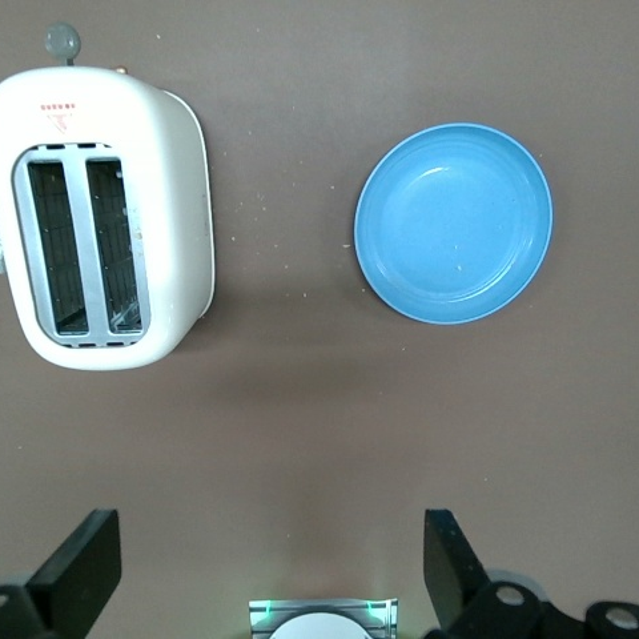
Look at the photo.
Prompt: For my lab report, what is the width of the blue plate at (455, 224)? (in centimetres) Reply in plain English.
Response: roughly 19.9cm

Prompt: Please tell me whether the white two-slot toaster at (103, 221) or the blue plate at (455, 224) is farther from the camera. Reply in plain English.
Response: The blue plate is more distant.

